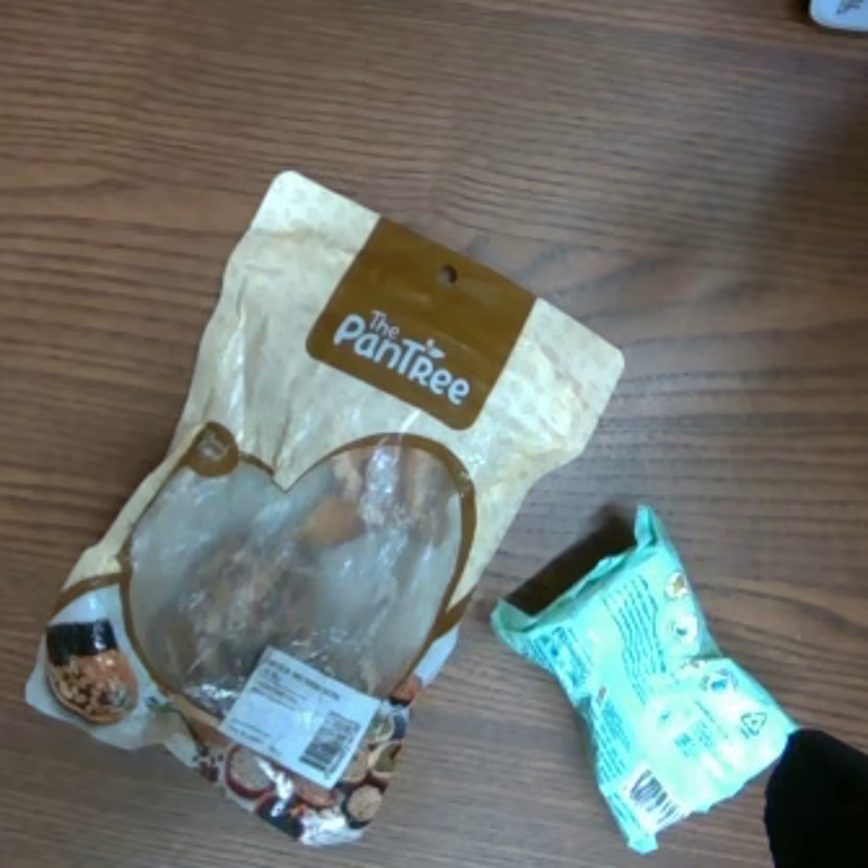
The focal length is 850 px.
the packet at pixel [402, 387] broader than 0.3 metres No.
camera to the packet at pixel [402, 387] distance pls
Round it. Reply in plain English. The camera is separated from the packet at pixel [402, 387] by 0.31 metres.
how long the packet at pixel [402, 387] in real life
Round it. Reply in plain English. Measured end to end, the packet at pixel [402, 387] is approximately 0.22 metres.
